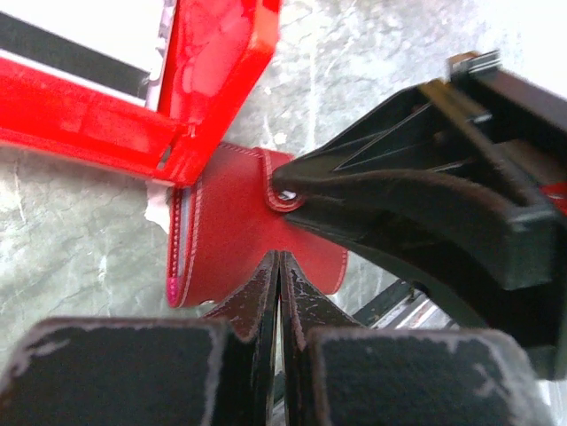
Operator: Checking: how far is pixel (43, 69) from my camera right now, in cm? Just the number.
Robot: 12.5
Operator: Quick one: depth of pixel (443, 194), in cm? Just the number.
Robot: 9.5
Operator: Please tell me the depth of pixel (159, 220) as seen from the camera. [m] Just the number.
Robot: 0.165
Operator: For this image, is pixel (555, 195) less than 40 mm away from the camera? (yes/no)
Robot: no
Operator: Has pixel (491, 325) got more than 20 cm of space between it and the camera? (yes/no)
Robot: no
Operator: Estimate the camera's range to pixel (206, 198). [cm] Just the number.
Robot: 16.3
